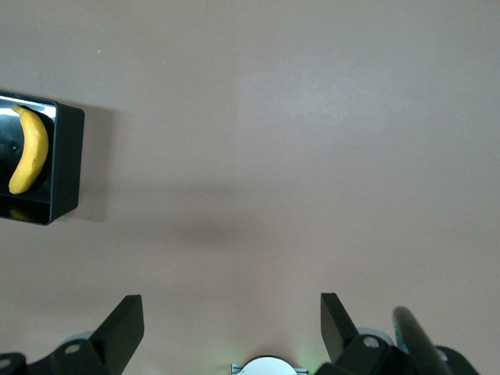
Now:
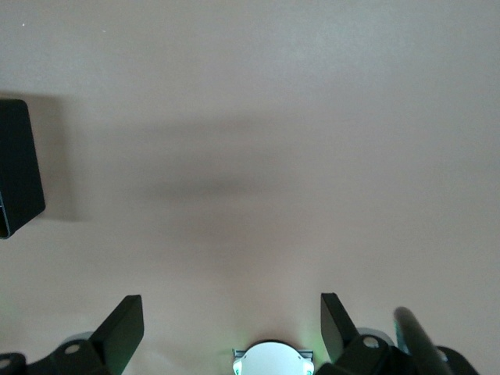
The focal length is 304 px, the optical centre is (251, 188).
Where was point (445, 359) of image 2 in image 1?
on the gripper
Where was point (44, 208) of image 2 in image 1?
[76, 206]
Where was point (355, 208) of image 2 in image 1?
[355, 229]
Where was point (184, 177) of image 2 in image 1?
[210, 189]
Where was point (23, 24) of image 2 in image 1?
[99, 51]
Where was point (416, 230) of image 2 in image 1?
[406, 254]
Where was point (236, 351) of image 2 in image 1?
[233, 367]
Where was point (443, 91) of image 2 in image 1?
[429, 138]
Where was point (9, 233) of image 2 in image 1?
[50, 219]
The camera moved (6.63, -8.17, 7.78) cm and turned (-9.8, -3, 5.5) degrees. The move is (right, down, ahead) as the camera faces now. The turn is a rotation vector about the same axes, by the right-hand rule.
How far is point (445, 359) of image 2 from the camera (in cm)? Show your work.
Match in image 1: it moves with the camera, so can't triangulate
Estimated depth ≈ 9.2 cm
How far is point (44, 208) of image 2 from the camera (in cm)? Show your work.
Match in image 1: (76, 206)
Lens distortion: small
Without the rotation = (76, 206) rotated by (9.8, 3, -5.5) degrees = (97, 170)
Disparity in x = 97 - 44 = 53 px
Pixels from centre = 97 - 251 = -154 px
Depth = (focal length * move right - pixels from centre * move ahead) / disparity = (304 * 6.63 - (-154) * 7.78) / 53 = (2015.52 - (-1198.12)) / 53 = 3213.64 / 53 = 60.6 cm
